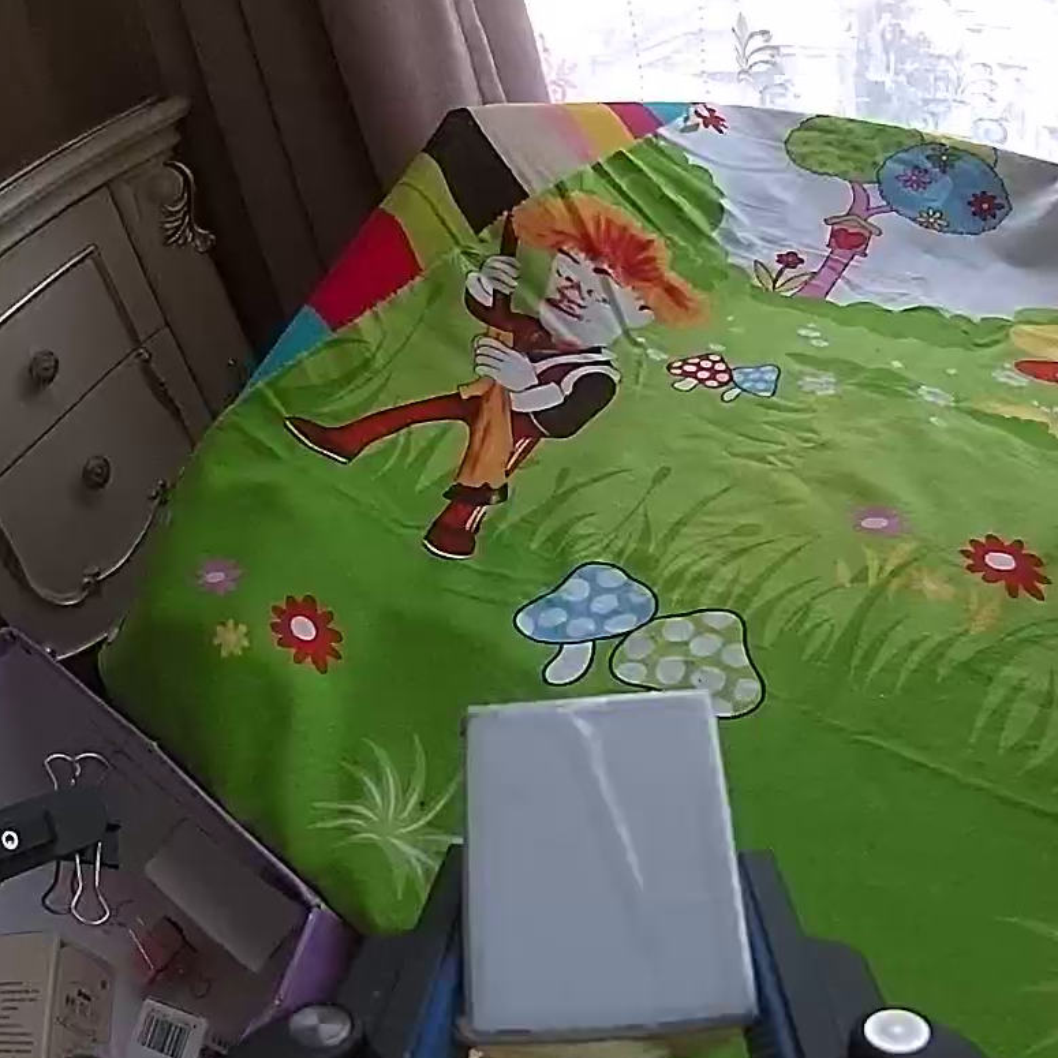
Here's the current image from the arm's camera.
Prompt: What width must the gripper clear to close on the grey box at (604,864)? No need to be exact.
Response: Approx. 3 cm

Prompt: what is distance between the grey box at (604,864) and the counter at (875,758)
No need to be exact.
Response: Approx. 20 cm

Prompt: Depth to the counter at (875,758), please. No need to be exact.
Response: Approx. 27 cm

